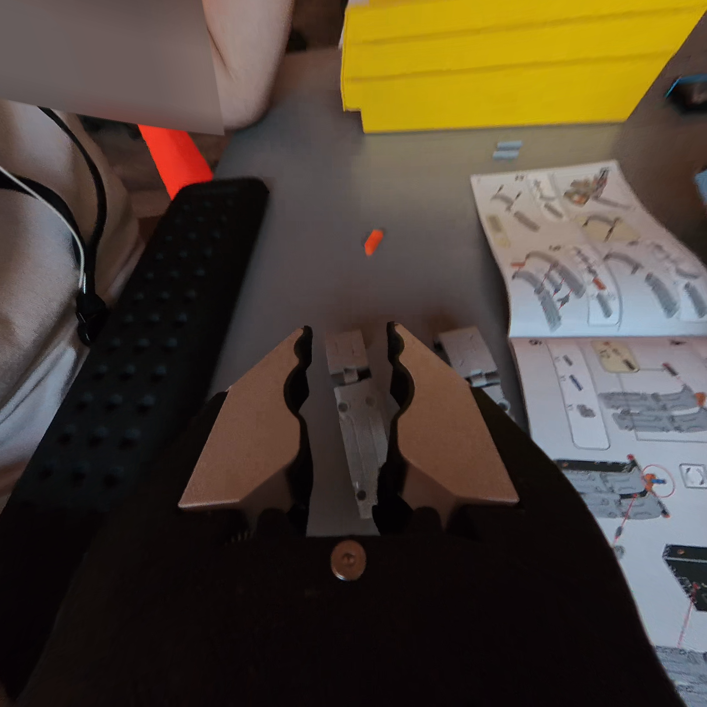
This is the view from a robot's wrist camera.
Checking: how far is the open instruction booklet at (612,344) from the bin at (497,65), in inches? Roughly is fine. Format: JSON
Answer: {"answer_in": 11}
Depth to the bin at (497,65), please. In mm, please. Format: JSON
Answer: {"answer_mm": 267}
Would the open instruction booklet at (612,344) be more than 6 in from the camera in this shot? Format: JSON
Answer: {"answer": true}
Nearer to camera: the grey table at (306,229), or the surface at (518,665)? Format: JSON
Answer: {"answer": "surface at (518,665)"}
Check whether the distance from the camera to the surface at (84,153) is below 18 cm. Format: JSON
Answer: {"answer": false}
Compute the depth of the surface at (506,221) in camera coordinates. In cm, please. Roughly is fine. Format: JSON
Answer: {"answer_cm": 25}
